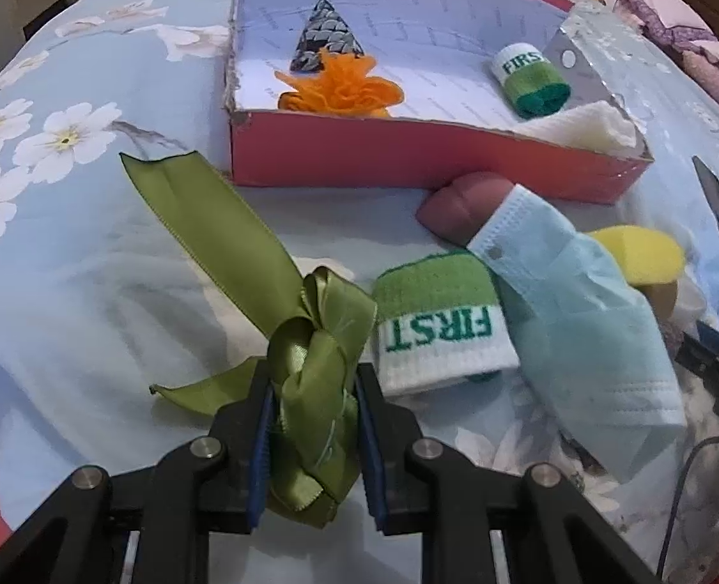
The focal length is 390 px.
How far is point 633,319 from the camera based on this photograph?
0.369 ft

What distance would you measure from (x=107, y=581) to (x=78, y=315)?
117mm

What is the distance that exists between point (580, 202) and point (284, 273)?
0.226 m

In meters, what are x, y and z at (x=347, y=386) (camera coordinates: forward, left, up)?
(0.106, 0.003, -0.026)

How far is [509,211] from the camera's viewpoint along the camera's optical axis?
0.151 meters

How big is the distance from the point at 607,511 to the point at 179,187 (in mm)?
226

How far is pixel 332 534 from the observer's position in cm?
11.8

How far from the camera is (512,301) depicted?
16.1 cm

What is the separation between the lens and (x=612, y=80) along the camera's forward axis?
0.419 meters

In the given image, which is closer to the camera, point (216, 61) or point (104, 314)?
point (104, 314)

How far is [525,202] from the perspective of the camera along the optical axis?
0.149 metres

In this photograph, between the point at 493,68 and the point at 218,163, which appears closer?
the point at 218,163

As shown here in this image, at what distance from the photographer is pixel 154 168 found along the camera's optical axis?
0.109 metres

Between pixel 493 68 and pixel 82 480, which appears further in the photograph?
pixel 493 68

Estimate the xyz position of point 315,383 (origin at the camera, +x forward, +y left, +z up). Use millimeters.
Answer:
(100, 11, -24)

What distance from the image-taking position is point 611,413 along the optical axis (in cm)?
11.3

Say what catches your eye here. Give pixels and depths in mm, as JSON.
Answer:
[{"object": "white cloth", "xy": [589, 124], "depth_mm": 170}, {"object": "patterned cone", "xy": [327, 34], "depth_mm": 204}, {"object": "green satin ribbon bow", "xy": [327, 309], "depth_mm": 107}, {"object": "pink box", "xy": [391, 156], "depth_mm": 173}, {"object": "orange flower", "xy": [337, 89], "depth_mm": 143}, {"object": "blue face mask", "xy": [595, 341], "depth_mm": 123}]

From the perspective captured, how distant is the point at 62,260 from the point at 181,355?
7.4cm
